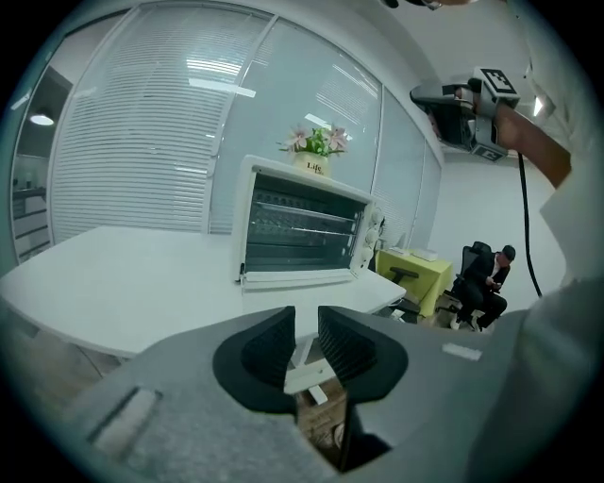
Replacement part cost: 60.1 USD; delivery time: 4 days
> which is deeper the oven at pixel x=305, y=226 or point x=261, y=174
oven at pixel x=305, y=226
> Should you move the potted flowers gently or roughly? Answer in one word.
Gently
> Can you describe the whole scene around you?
A white countertop oven sits on a white table in front of glass panels with blinds, and a pot of flowers rests on top of it. To the right, a person in dark clothes sits on a chair near a table with a yellow-green cover. Another gripper-like device with a black cable is at the upper right, and my own black jaws are at the bottom.
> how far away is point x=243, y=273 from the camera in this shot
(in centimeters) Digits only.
29.3
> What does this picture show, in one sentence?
A white toaster oven with a small pot of flowers on top stands on a white table in a bright room, seen past the black jaws of a gripper.
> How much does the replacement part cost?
The replacement part costs 60.1 USD.
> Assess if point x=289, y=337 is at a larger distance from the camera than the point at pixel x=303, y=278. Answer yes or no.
no
